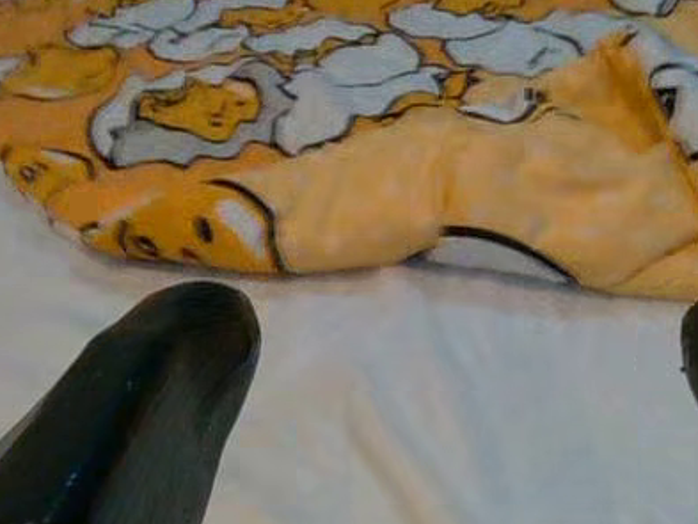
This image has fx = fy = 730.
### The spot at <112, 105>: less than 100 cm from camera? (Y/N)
Y

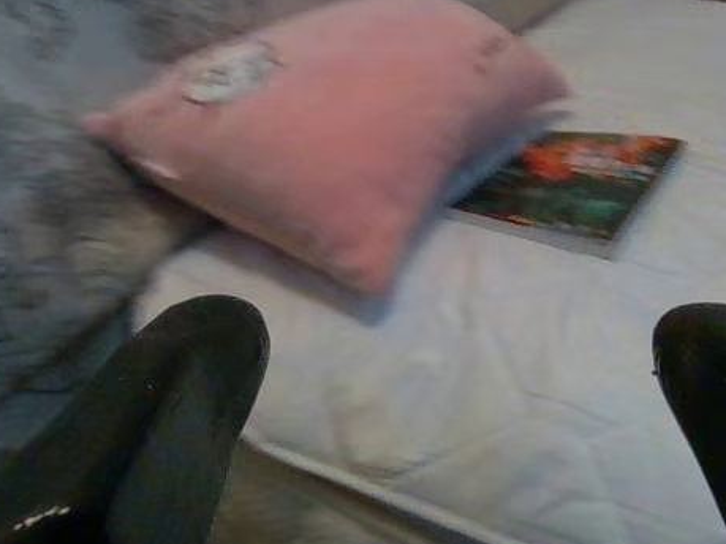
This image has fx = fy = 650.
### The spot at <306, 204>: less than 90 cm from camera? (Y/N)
Y

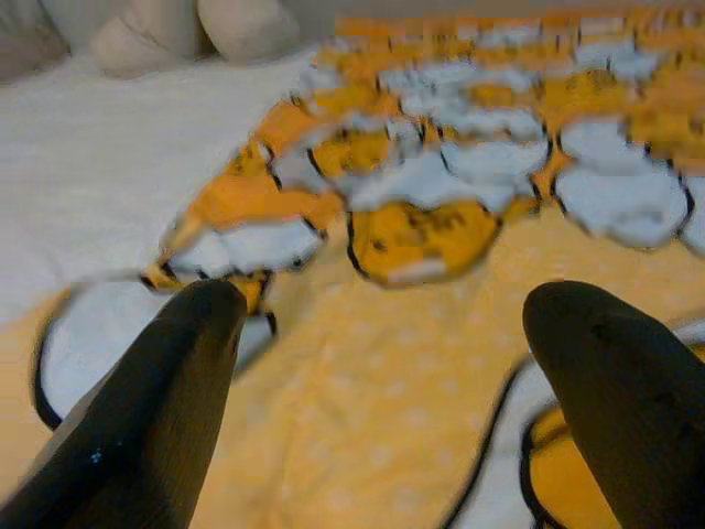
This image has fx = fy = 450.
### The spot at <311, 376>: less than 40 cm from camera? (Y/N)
Y

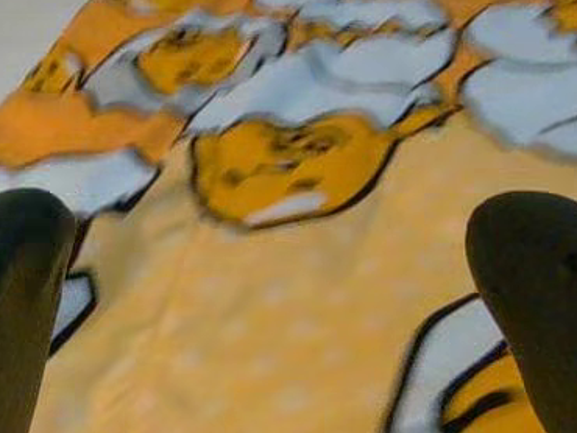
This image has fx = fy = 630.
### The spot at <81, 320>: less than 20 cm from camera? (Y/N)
N

